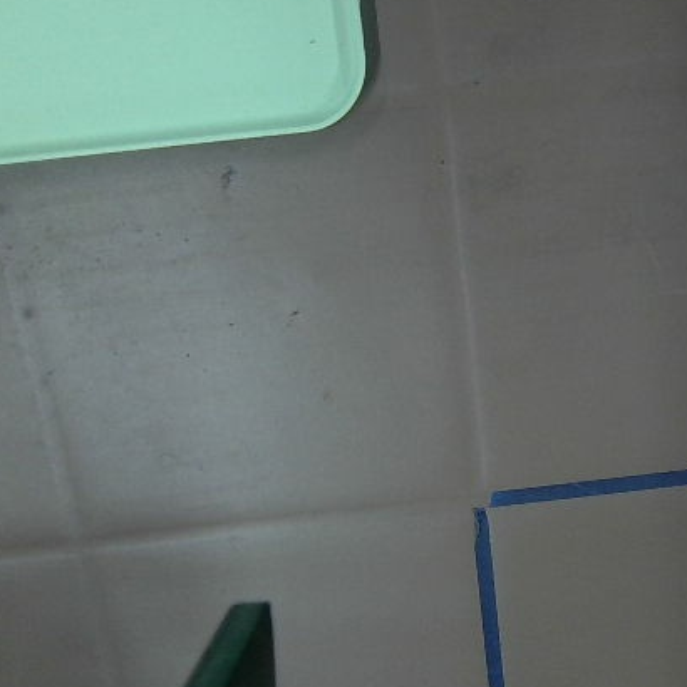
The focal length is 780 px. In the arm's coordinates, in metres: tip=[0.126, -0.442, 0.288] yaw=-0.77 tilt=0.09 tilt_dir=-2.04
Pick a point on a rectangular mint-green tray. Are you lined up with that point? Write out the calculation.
Rectangular mint-green tray: pixel (59, 44)
Where the gripper would land: (458, 345)
Offset right in the image ≈ -0.200 m
Offset up in the image ≈ 0.166 m
Image right, in the arm's axes = (cos(yaw), sin(yaw)) = (cos(-0.77), sin(-0.77)) = (0.718, -0.696)
Image up, in the arm's axes = (-sin(yaw), cos(yaw)) = (0.696, 0.718)
Move = offset right × image right + offset up × image up = -0.200 × (0.718, -0.696) + 0.166 × (0.696, 0.718) = (-0.028, 0.258) m
New position = tip + move = (0.126, -0.442) + (-0.028, 0.258) = (0.098, -0.184) m
Distance to move = √((-0.028)² + 0.258²) = 0.260 m
Lined up (within 0.02 m)? 0.260 ≥ 0.02, so no
